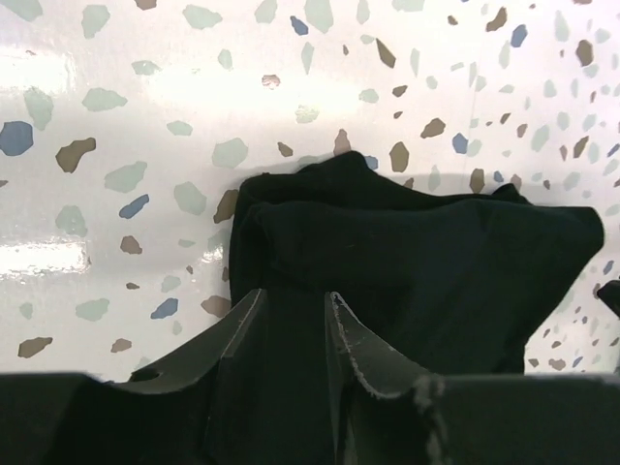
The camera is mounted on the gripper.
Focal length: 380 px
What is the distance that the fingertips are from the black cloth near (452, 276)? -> 12.9 centimetres
